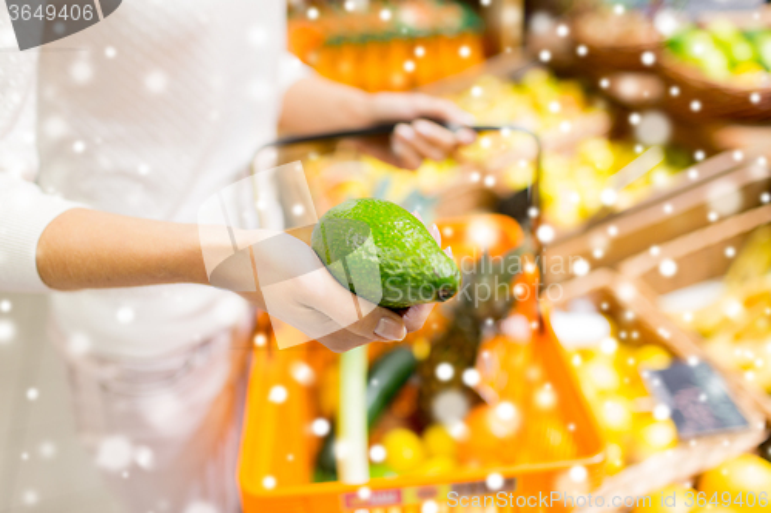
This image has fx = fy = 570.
Seen from the camera, of the orange fruit seen at (x=489, y=435) and the price tag the further one is the price tag.
The green cucumber has a depth from the camera of 64.6 cm.
From the lens, the green avocado is about 39.9 cm away.
Point (x=147, y=404) lies at roughly 64.1 cm from the camera.
The segment joining the orange fruit seen at (x=489, y=435) and point (x=147, y=404) has a length of 38.0 cm.
Given point (x=190, y=253) and point (x=458, y=128), the farther one from the lens is point (x=458, y=128).
